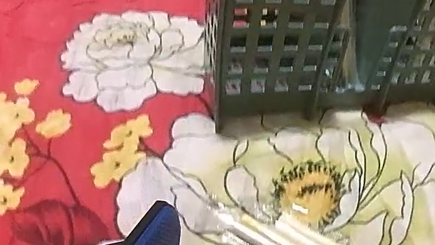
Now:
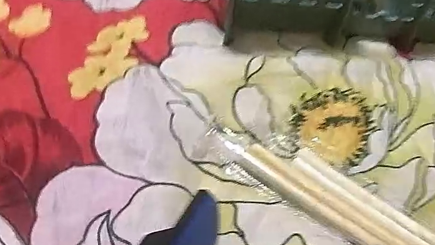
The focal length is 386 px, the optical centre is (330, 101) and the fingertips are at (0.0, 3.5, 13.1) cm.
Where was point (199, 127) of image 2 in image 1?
[198, 205]
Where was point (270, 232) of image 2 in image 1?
out of view
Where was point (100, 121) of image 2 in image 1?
[120, 205]
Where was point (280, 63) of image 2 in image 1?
[261, 145]
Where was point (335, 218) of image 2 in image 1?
out of view
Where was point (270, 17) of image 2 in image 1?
[252, 104]
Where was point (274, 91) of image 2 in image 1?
[257, 170]
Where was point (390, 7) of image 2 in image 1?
[358, 78]
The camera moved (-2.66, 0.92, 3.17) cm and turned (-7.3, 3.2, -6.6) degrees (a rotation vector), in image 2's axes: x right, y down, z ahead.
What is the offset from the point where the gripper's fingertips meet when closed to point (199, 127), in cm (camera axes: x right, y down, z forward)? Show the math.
In image 1: (198, 205)
Lens distortion: too large to triangulate
Depth ≈ 14.0 cm
Right of the camera ≈ -5.0 cm
Down from the camera ≈ 1.0 cm
From the fingertips = (right, down, depth) − fingertips = (-5.0, 1.0, 14.0) − (0.0, 3.5, 13.1) = (-5.0, -2.5, 0.9) cm
Would the fingertips close on that exact spot? no
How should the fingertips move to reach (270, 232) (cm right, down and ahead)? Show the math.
In image 1: out of view, so can't triangulate
Depth ≈ 12.4 cm
Right of the camera ≈ -2.0 cm
Down from the camera ≈ 4.4 cm
From the fingertips = (right, down, depth) − fingertips = (-2.0, 4.4, 12.4) − (0.0, 3.5, 13.1) = (-2.0, 0.9, -0.7) cm
Would the fingertips close on that exact spot? maybe
